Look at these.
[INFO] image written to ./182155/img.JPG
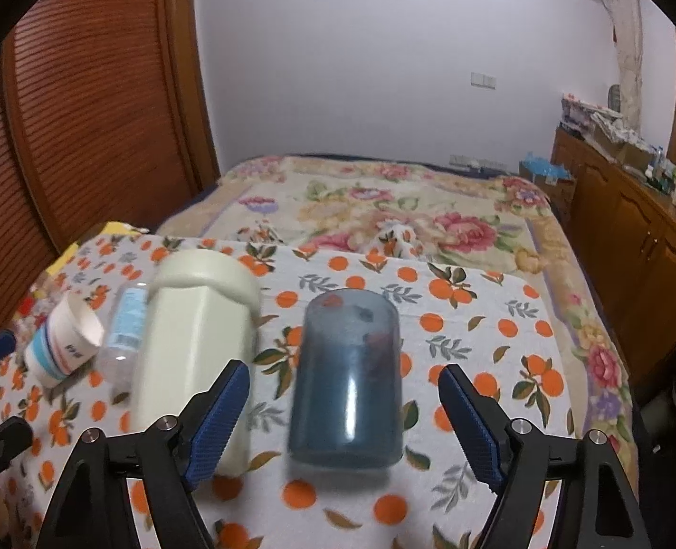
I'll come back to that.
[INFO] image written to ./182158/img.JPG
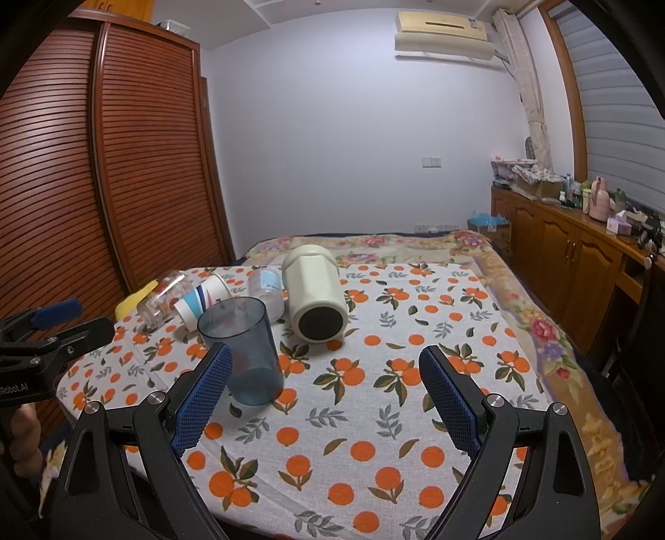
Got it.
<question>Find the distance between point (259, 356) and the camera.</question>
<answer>~8.5 inches</answer>
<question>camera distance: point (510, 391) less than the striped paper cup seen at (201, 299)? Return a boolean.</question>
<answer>True</answer>
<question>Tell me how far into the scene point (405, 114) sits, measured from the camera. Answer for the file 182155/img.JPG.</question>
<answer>~67.5 inches</answer>
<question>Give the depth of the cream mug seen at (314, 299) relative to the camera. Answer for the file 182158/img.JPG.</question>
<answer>~11.3 inches</answer>
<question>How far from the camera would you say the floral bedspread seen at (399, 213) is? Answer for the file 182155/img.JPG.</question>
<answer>~35.3 inches</answer>
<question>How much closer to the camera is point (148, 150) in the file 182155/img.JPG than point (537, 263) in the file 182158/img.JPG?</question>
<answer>14.8 inches</answer>
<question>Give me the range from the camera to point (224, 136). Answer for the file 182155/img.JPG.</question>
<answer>~81.2 inches</answer>
